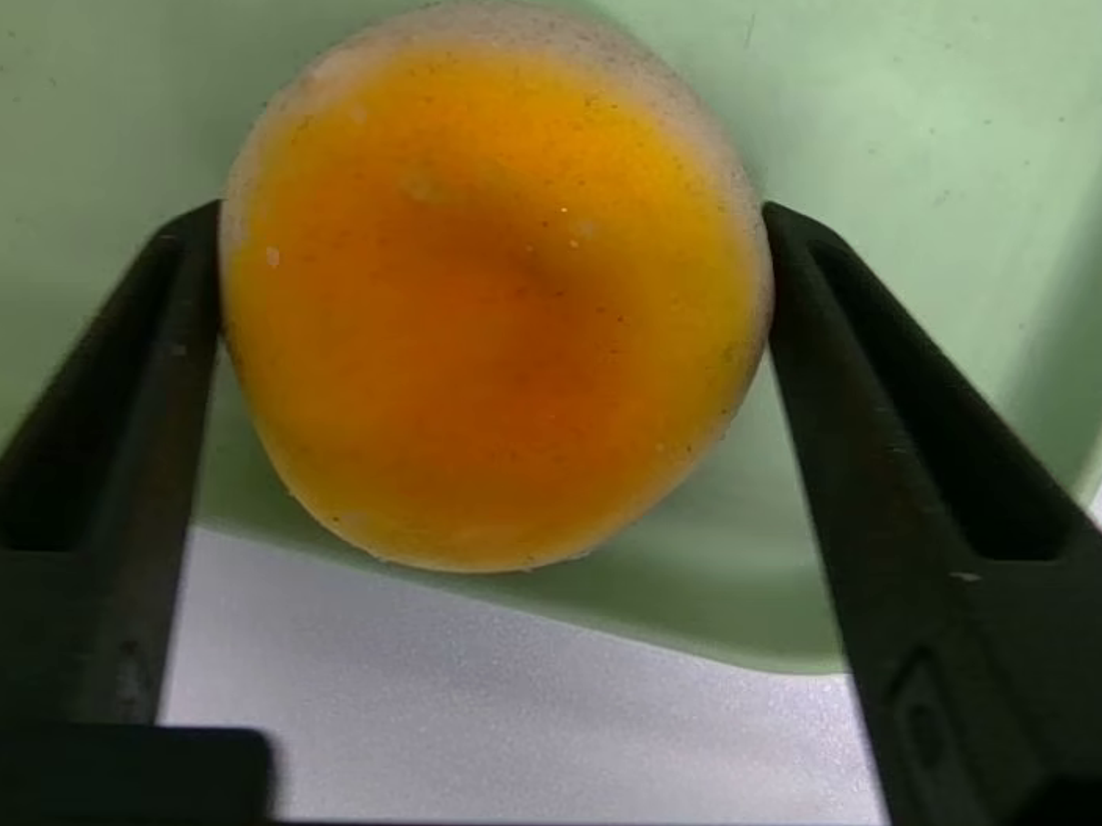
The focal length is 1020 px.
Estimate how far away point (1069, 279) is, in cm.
13.3
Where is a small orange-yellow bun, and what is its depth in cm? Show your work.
Location: (499, 282)
Endpoints: (404, 16), (586, 550)
Size in the image = √((586 − 404)² + (550 − 16)²) = 564 px
Actual size ≈ 6.2 cm
Distance = focal length × actual size ÷ size in the image = 1020 × 6.2 ÷ 564 = 11.2 cm
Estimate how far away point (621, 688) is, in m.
0.149
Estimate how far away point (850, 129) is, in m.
0.130
